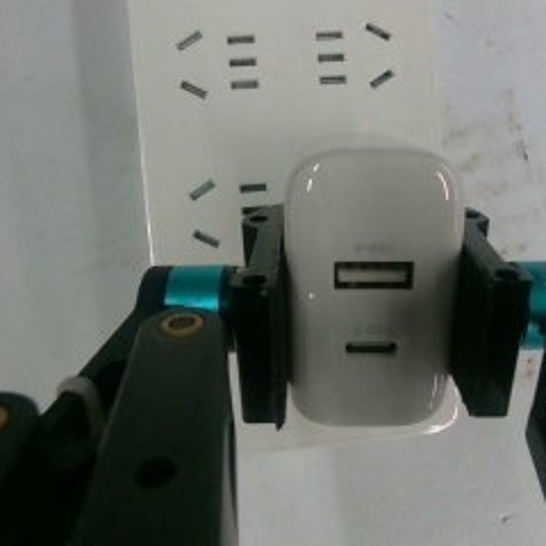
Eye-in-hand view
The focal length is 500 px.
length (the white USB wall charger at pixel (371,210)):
6 centimetres
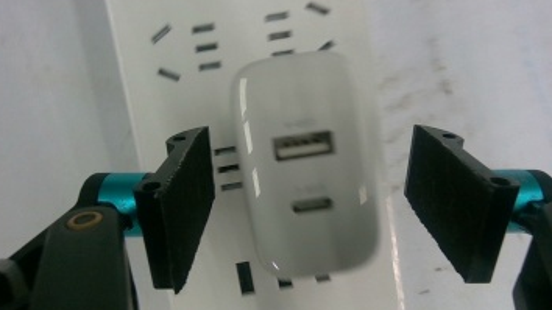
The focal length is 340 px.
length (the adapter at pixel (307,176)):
7 centimetres
